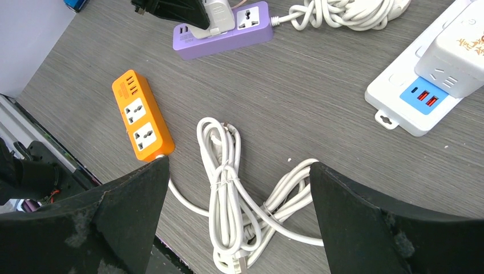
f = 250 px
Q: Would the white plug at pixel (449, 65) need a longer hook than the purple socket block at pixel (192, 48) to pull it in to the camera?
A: No.
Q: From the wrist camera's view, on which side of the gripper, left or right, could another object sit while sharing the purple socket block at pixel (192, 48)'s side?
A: Left.
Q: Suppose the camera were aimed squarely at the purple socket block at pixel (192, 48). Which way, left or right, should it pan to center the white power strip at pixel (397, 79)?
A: Right.
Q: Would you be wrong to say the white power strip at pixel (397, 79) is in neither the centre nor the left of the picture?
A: No.
